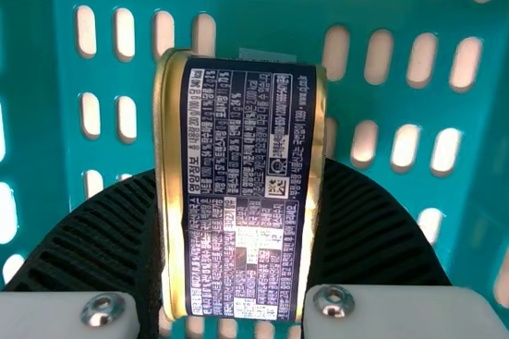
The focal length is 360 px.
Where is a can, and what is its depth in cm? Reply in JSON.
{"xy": [239, 124], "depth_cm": 10.9}
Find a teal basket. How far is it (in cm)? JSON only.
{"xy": [436, 43], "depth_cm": 14.9}
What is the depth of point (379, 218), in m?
0.100
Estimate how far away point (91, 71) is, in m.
0.165
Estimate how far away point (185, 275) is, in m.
0.123
